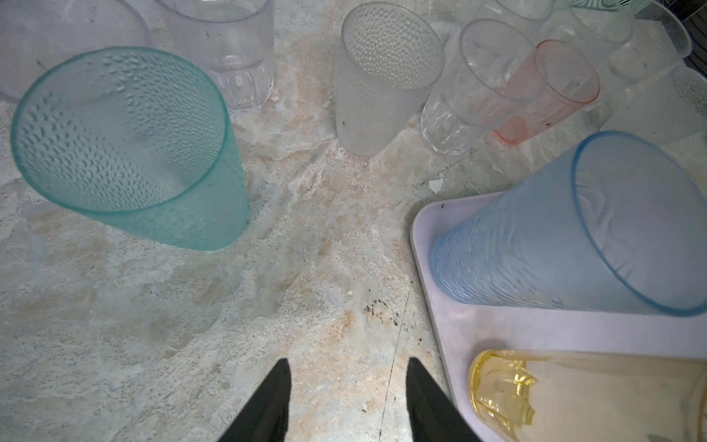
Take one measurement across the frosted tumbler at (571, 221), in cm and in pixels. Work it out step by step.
Physical span ≈ 7.5 cm
Endpoints: (567, 309), (576, 146)
Span in pixels = √((576 − 567)² + (309 − 146)²) = 163 px
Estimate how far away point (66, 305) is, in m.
0.177
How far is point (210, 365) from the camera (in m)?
0.184
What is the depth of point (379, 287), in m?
0.225
